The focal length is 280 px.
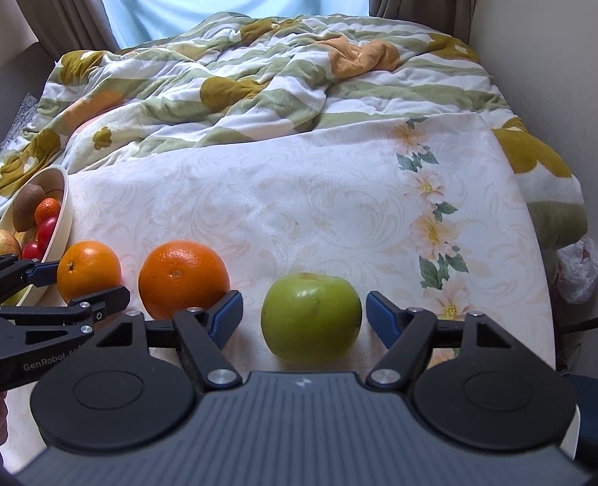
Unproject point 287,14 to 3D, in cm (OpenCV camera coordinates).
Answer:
(-7.1, -101.1, 102.4)

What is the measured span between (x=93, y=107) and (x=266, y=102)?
2.039ft

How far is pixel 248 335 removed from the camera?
160 millimetres

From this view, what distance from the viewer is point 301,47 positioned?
660 millimetres

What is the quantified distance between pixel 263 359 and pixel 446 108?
598mm

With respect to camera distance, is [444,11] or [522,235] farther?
[444,11]

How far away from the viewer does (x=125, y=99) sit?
2.144ft

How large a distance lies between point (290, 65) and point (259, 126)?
23.4 cm

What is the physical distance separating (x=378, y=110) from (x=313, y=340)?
0.557 metres

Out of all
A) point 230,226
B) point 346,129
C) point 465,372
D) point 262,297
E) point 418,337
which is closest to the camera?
point 465,372

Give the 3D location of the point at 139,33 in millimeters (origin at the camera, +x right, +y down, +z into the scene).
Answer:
(-868, -1051, 1019)

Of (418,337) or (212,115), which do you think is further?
(212,115)

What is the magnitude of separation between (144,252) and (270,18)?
1.048 m

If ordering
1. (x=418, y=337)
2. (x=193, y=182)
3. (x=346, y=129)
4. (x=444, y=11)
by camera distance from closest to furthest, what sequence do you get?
(x=418, y=337), (x=193, y=182), (x=346, y=129), (x=444, y=11)

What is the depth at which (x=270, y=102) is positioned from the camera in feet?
1.479

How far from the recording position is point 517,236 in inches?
6.32

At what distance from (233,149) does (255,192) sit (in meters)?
0.069

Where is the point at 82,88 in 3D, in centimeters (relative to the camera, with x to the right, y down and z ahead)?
(-77.1, -49.4, 65.0)

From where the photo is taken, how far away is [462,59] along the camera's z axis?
2.028 ft

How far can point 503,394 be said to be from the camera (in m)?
0.041

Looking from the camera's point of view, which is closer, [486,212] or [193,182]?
[486,212]

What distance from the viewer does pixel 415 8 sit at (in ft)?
2.698

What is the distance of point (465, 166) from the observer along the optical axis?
202 mm
